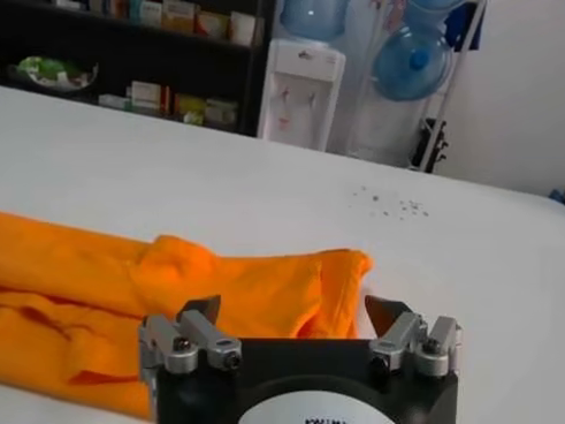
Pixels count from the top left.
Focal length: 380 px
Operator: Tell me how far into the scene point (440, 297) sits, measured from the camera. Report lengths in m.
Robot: It's 0.367 m away.
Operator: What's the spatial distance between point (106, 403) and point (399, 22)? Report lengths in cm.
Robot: Just about 158.4 cm.
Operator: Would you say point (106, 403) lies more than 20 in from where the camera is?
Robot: No
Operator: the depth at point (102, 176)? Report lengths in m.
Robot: About 0.459 m.
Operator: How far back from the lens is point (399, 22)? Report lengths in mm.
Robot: Close to 1453 mm.
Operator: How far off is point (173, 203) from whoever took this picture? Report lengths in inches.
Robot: About 17.1 in from the camera.
